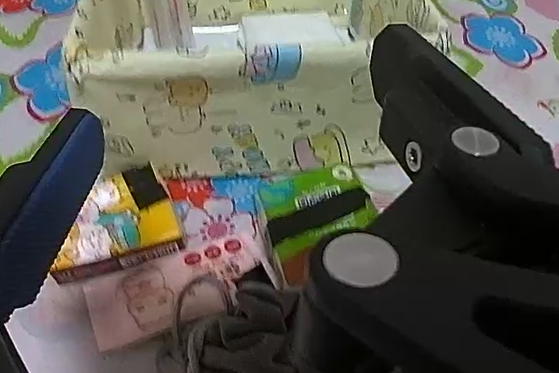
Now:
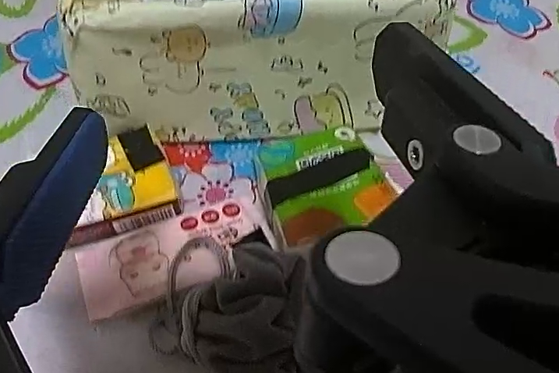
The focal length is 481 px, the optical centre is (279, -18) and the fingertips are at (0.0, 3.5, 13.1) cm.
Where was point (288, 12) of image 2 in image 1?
[287, 60]
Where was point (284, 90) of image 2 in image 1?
[284, 131]
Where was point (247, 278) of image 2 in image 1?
[249, 318]
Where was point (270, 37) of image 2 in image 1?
[270, 84]
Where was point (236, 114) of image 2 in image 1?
[237, 153]
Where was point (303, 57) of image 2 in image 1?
[302, 101]
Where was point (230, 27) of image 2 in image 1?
[231, 76]
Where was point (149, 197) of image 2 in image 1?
[154, 235]
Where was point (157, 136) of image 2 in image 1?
[160, 174]
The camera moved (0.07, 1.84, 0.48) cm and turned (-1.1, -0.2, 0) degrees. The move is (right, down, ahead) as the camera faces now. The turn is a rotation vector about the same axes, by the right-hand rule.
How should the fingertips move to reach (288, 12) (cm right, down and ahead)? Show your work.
Same point in image 1: (287, 60)
Lens distortion: small
Corrected for the turn = (287, 60) rotated by (1.1, 0.2, 0) degrees = (289, 51)
Disparity in y = 51 - 12 = 39 px
Pixels from centre = 51 - (-18) = 69 px
Depth = (focal length · move down - pixels from centre · move ahead) / disparity = (481 · 1.84 - 69 · 0.48) / 39 = (885.04 - 33.12) / 39 = 851.92 / 39 = 21.8 cm
Right of the camera = (x - centre x) · depth / focal length = (288 - 279) · 21.8 / 481 = 0.4 cm
Down from the camera = (y - centre y) · depth / focal length = (12 - (-18)) · 21.8 / 481 = 1.4 cm
From the fingertips = (right, down, depth) - fingertips = (0.4, 1.4, 21.8) - (0.0, 3.5, 13.1) = (0.4, -2.1, 8.7) cm
If I closed now, would that point be between the fingertips? no
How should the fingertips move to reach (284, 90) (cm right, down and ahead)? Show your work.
Same point in image 1: (284, 131)
Lens distortion: too large to triangulate
Depth ≈ 24.0 cm
Right of the camera = (x - centre x) · depth / focal length = (284 - 279) · 24.0 / 481 = 0.2 cm
Down from the camera = (y - centre y) · depth / focal length = (90 - (-18)) · 24.0 / 481 = 5.4 cm
From the fingertips = (right, down, depth) - fingertips = (0.2, 5.4, 24.0) - (0.0, 3.5, 13.1) = (0.2, 1.9, 10.9) cm
If I closed now, would that point be between the fingertips? no
